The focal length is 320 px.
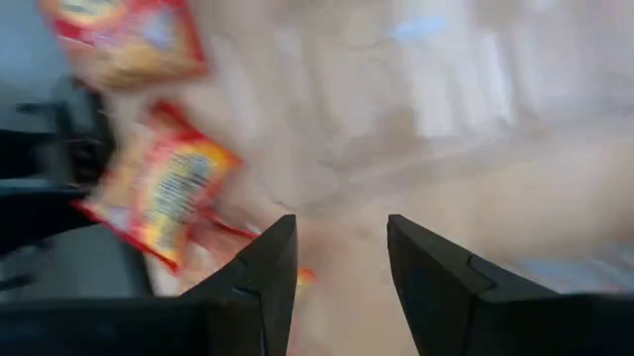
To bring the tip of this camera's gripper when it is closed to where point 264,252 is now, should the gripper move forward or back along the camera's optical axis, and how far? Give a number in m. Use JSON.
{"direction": "back", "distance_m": 0.032}

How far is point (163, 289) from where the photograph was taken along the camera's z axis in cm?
35.7

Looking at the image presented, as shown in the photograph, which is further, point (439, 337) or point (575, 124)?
point (575, 124)

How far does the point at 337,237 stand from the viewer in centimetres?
29.5

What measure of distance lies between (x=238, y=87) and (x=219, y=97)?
22 millimetres

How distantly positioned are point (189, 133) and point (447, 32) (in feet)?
0.746

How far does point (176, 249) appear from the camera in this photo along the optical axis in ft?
0.936

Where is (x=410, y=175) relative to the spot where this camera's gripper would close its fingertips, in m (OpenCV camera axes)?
(0.069, -0.022, 0.161)

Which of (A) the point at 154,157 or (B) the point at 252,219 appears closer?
(A) the point at 154,157

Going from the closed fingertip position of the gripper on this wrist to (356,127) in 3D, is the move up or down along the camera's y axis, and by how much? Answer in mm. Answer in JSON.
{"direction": "up", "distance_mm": 63}

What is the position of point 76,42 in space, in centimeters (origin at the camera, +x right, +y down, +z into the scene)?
(-20.9, -12.0, 27.9)

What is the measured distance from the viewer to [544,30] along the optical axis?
23.1cm

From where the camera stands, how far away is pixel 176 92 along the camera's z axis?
316 mm

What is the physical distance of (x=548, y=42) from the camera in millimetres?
232

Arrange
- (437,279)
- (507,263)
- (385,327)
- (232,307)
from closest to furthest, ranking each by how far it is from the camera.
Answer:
(232,307) → (437,279) → (507,263) → (385,327)

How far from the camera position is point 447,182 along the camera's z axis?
0.263 metres

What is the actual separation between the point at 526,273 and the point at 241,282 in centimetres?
27.4

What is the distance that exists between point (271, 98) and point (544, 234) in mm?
251

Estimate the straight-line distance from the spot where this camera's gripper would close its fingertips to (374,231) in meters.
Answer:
0.183

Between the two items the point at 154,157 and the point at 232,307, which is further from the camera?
the point at 154,157

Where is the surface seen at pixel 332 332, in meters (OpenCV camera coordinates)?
(0.016, 0.148, 0.310)

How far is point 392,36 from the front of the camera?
258mm

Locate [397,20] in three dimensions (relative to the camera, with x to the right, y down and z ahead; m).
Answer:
(0.065, -0.126, 0.255)

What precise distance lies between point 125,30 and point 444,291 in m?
0.303

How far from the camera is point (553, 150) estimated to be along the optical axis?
24.0 centimetres

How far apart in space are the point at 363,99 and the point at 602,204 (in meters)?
0.196

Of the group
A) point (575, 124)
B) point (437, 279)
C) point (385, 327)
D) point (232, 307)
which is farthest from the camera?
point (385, 327)
